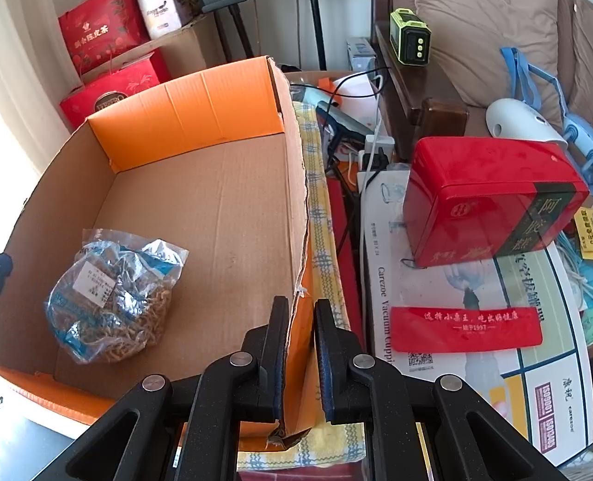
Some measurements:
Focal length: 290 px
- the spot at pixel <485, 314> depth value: 0.238 meters.
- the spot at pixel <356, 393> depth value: 0.070 meters.
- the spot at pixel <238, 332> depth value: 0.184 meters.
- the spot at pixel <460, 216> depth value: 0.214 meters.
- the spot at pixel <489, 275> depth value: 0.265 meters.
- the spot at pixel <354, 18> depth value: 0.777 meters.
